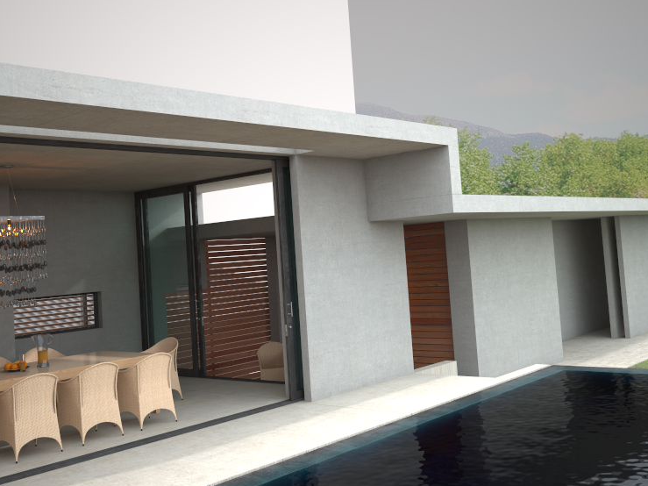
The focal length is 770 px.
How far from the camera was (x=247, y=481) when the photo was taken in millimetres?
6937

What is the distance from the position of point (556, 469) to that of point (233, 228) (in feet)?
26.3

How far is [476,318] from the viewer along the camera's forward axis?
529 inches

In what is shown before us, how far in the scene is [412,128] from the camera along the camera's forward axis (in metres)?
9.80

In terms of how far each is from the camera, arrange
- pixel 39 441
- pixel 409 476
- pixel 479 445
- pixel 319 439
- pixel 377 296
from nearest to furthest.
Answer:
pixel 409 476, pixel 479 445, pixel 319 439, pixel 39 441, pixel 377 296

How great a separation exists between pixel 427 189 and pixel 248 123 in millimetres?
3669

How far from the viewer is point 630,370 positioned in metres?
10.8

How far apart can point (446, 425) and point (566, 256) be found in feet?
40.7

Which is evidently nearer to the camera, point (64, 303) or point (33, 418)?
point (33, 418)

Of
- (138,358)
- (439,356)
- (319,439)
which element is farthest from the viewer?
(439,356)

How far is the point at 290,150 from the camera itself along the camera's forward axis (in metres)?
10.3

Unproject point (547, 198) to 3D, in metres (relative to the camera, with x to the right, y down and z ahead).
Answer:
(3.66, -0.72, 12.49)

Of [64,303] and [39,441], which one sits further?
[64,303]

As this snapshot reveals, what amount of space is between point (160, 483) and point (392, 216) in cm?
533

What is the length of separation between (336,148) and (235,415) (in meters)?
3.57

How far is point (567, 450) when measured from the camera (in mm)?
7024

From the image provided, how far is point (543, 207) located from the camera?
40.5 ft

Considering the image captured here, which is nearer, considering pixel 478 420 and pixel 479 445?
pixel 479 445

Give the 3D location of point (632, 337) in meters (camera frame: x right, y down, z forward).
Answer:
(7.52, 2.30, 18.66)

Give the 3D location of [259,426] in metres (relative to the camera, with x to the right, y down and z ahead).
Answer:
(-0.74, 2.10, 9.06)

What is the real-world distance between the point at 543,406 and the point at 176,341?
5.12 meters

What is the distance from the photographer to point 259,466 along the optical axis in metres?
7.36

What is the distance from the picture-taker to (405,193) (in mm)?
10908
